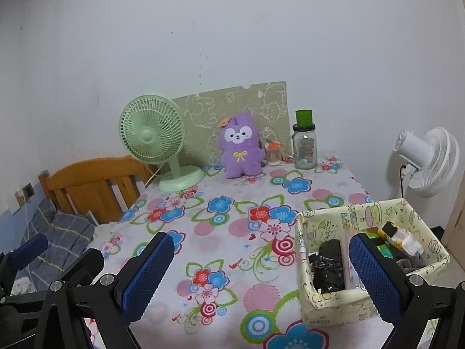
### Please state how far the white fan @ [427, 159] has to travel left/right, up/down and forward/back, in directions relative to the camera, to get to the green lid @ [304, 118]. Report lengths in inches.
19.1 inches to the left, 4.5 inches up, 0.5 inches forward

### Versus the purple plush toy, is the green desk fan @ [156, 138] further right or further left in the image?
Left

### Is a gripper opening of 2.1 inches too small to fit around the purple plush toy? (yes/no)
Yes

